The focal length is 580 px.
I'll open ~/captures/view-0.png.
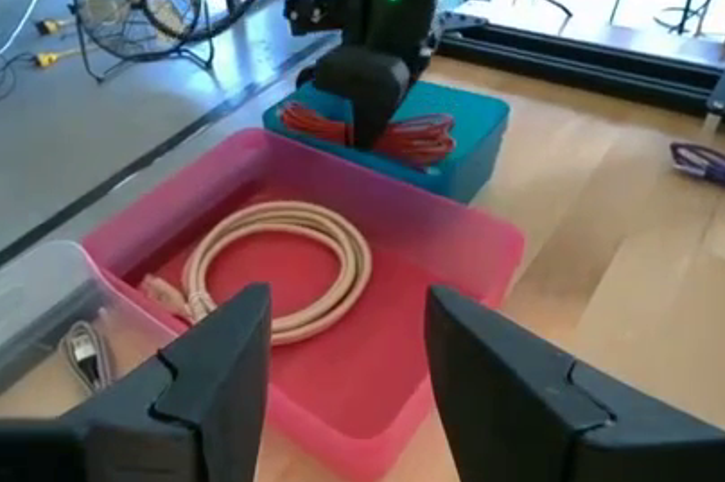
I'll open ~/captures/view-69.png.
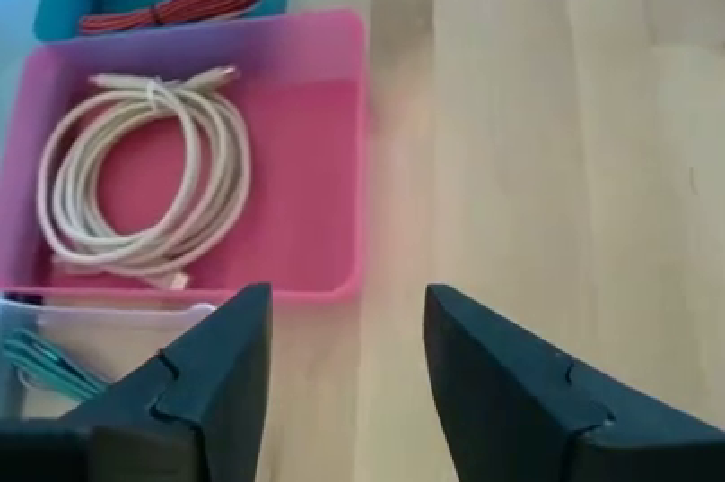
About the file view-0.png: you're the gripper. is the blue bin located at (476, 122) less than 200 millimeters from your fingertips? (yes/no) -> No
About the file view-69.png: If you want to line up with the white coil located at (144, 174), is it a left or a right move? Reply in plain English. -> Left, that's it.
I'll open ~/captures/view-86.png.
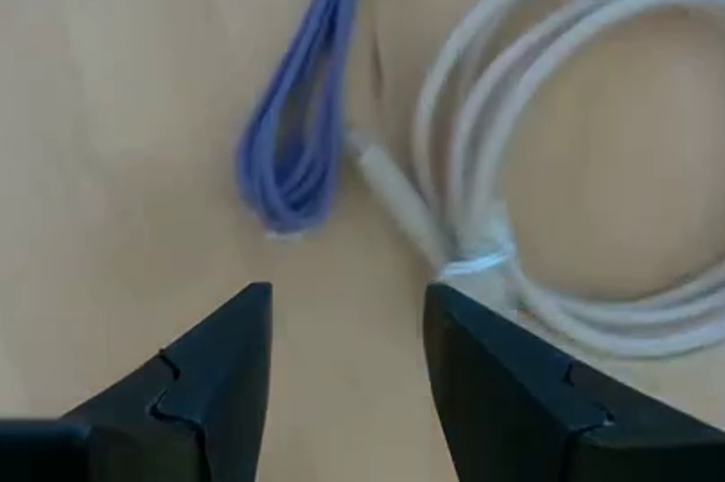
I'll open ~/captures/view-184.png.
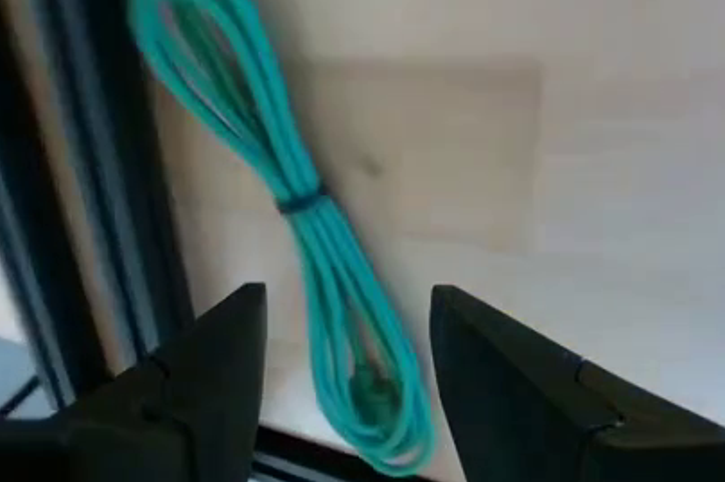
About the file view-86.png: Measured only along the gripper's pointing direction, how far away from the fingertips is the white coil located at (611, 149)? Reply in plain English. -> 102 millimeters ahead.
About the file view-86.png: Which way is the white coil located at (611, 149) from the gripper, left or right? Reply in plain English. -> Confirmed: right.
